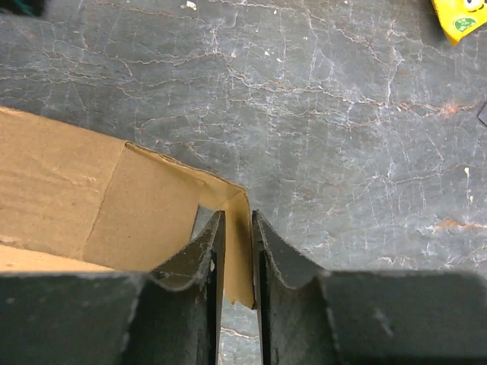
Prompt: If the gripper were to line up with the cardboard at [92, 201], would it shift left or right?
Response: left

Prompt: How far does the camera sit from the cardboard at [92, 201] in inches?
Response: 4.3 inches

